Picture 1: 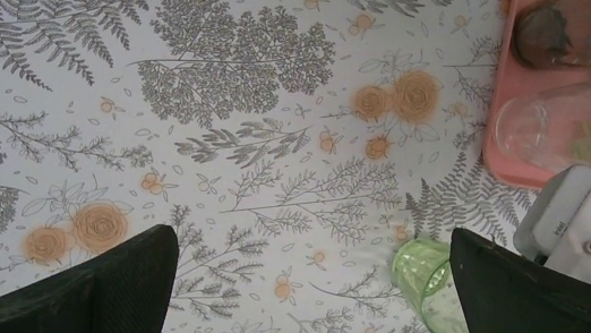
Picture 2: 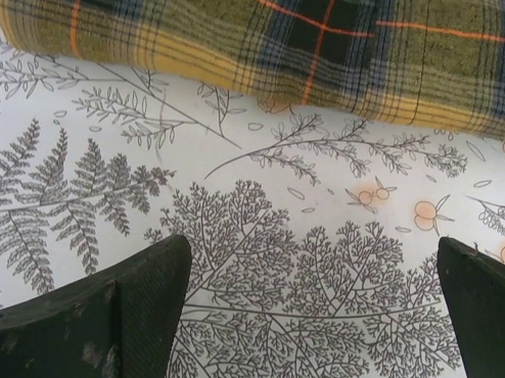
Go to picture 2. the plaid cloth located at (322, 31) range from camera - 194 millimetres
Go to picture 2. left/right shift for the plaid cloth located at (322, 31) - 4 millimetres right
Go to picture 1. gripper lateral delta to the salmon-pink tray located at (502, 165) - 177 millimetres right
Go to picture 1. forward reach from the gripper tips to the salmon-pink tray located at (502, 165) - 196 millimetres
